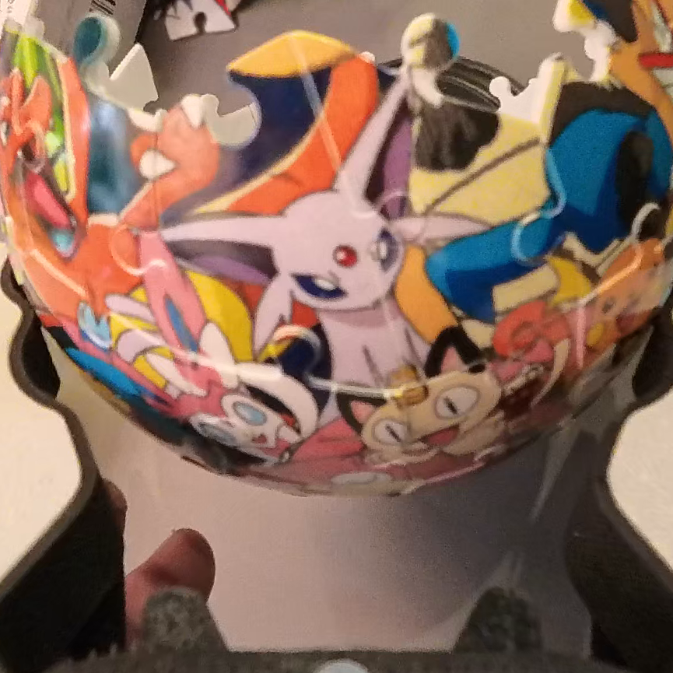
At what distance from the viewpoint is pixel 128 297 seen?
0.079 metres

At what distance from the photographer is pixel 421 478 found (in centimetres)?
9.8

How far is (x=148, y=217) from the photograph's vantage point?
2.88 inches

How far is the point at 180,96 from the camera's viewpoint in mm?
216

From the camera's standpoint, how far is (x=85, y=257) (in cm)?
8.0

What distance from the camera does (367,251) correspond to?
0.070 m

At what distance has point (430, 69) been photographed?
0.065m

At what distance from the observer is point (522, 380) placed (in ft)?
0.270

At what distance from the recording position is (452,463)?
9.5 cm
